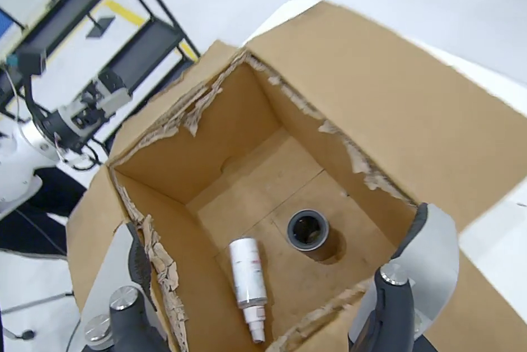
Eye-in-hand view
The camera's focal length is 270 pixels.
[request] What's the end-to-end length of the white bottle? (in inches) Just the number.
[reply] 5.4
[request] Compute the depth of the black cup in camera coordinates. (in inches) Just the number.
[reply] 13.4
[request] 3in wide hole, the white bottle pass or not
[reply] Yes
